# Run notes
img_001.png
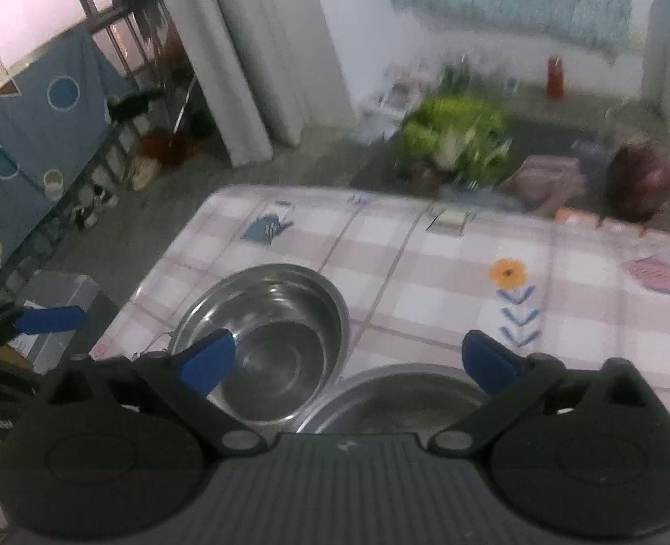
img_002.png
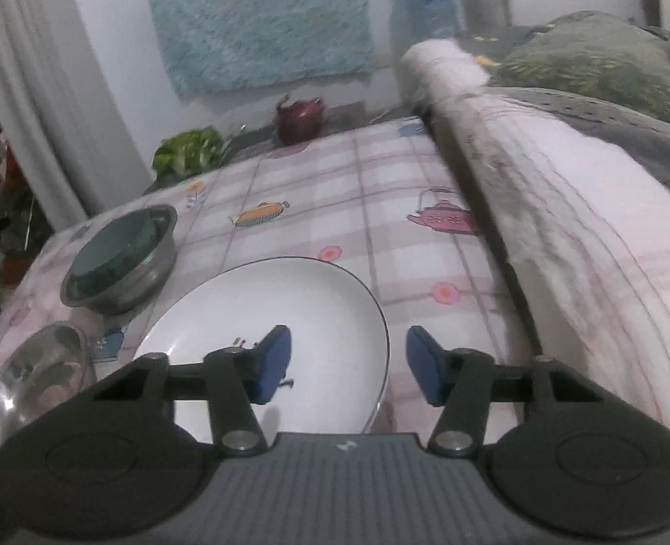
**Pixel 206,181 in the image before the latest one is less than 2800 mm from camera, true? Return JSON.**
{"result": true}

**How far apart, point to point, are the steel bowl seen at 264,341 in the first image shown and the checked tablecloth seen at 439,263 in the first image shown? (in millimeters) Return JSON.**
{"result_mm": 179}

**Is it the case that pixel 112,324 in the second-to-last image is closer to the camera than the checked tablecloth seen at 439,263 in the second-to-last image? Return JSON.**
{"result": false}

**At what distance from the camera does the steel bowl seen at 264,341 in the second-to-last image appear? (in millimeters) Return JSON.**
{"result_mm": 325}

